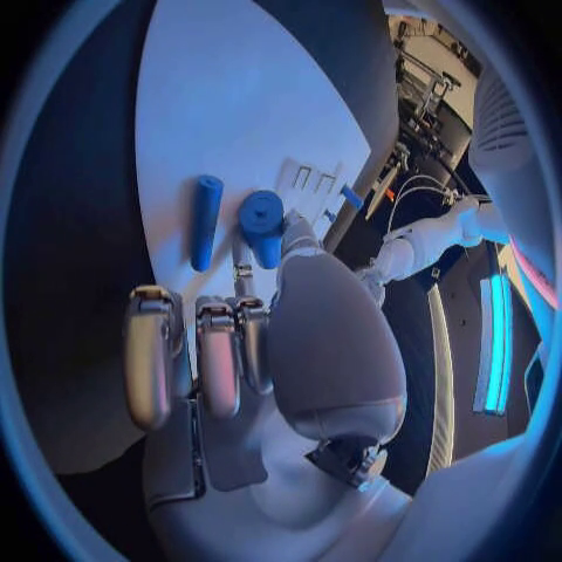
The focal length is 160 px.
Estimate the physical length of the blue cylinder near (205, 219) from the picture. Answer in cm.
5.1 centimetres

What's the camera's distance to the blue cylinder near (205, 219)? Answer in cm.
8.1 centimetres

